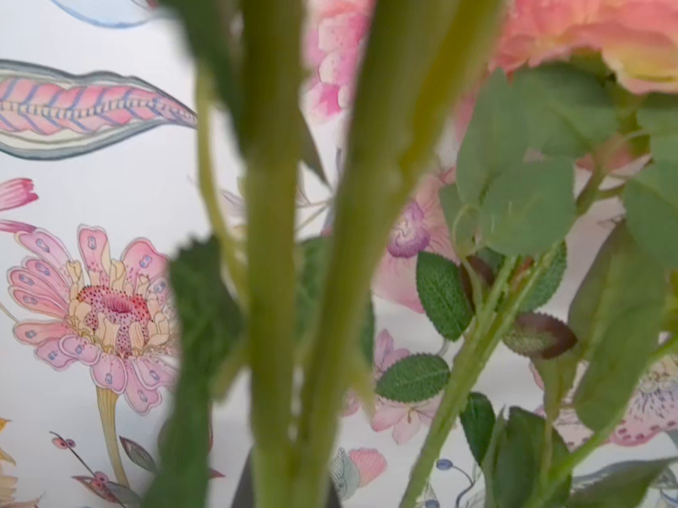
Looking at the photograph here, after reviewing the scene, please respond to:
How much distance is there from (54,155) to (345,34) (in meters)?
0.17

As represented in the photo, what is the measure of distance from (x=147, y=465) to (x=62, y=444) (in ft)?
0.23

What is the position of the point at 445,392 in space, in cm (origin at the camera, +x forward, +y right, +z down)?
(19.8, 4.3, 5.4)

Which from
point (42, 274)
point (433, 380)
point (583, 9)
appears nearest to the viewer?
point (583, 9)

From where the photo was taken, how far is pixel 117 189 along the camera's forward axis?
0.778 feet

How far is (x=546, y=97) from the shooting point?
0.17 meters

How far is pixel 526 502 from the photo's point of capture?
197mm

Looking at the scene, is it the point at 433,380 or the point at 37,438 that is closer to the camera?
the point at 433,380

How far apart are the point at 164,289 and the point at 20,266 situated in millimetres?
95

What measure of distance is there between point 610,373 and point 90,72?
25.9cm

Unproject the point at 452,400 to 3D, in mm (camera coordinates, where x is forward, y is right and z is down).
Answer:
(198, 45, 57)

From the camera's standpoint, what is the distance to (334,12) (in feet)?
0.66

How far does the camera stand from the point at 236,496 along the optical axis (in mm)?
78

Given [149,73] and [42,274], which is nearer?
[149,73]

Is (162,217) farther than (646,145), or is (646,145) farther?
(162,217)

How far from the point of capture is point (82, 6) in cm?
19.1

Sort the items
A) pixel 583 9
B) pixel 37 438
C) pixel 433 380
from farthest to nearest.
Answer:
pixel 37 438 → pixel 433 380 → pixel 583 9

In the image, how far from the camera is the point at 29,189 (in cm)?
23.4

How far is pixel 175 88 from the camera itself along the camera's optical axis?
0.21m

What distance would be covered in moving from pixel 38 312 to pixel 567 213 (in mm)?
311

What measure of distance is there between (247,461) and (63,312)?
26.0 centimetres

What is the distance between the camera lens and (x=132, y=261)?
0.26m

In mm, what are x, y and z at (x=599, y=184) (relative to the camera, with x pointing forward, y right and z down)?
(173, 92, -24)
